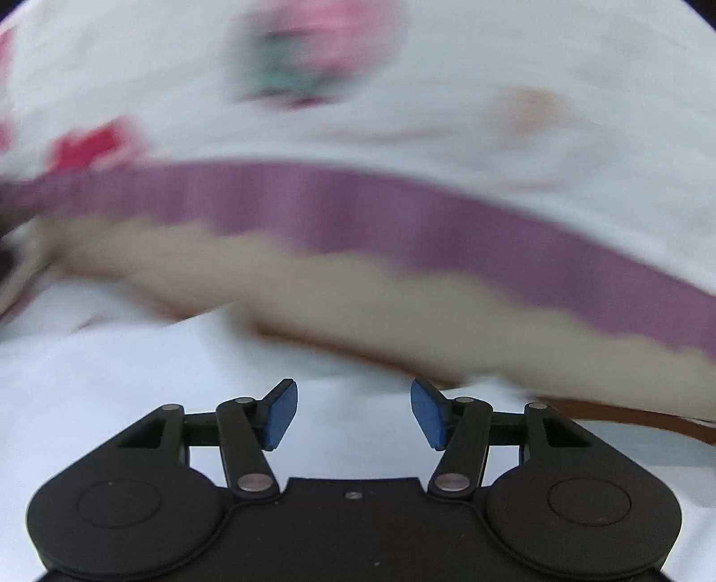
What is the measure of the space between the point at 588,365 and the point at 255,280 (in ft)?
0.815

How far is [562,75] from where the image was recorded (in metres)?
0.113

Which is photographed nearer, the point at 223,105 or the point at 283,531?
the point at 283,531

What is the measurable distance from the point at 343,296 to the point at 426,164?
10.1 cm

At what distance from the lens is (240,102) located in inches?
6.97

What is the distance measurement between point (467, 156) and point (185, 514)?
7.56 inches

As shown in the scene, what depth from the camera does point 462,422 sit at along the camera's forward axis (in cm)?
8.3

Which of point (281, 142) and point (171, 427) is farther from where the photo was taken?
point (281, 142)

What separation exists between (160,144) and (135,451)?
0.795ft

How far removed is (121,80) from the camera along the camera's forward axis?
0.567 feet

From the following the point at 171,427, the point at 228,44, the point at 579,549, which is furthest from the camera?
the point at 228,44

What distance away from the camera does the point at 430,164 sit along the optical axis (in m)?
0.171

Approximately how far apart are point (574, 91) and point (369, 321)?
192 millimetres

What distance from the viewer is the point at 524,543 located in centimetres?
3.8

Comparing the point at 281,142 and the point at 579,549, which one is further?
the point at 281,142

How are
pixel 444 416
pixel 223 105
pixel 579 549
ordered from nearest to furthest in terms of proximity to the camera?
pixel 579 549
pixel 444 416
pixel 223 105

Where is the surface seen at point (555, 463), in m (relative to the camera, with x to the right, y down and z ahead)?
(0.045, 0.034, 0.058)

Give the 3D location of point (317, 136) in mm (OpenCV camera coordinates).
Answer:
(-21, -103, 181)

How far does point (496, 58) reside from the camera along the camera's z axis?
4.79 inches

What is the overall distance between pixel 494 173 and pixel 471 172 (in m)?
0.013

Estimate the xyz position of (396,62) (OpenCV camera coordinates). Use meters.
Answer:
(0.023, -0.130, 0.140)

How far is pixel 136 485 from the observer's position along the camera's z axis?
0.160 feet

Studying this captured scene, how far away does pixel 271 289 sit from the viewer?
0.235 meters
